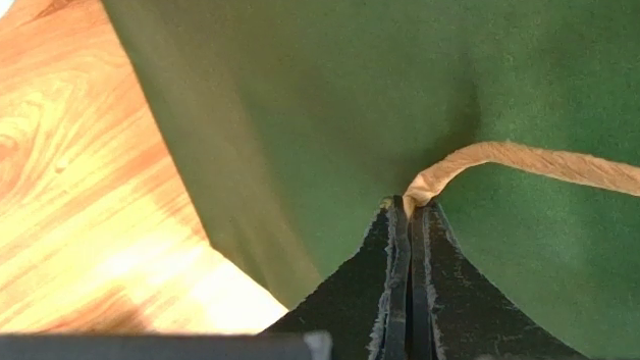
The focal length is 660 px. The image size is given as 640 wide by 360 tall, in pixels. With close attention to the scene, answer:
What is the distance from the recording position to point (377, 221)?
0.407 ft

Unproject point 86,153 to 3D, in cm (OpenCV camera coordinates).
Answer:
(-9.3, -1.1, 28.3)

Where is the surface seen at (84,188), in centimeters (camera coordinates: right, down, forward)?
(-9.5, 0.3, 28.7)

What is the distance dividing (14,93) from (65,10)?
0.117 ft

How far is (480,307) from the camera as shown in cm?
8.4

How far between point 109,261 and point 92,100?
7.2 centimetres

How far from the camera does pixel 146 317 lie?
323 millimetres

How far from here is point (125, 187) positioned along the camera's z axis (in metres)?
0.298

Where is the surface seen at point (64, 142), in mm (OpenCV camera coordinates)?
(-99, -16, 276)

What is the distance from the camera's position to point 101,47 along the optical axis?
0.896ft

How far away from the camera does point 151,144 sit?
0.980 ft

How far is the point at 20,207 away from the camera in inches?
10.77

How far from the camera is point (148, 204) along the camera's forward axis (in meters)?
0.307

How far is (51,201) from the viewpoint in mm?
280
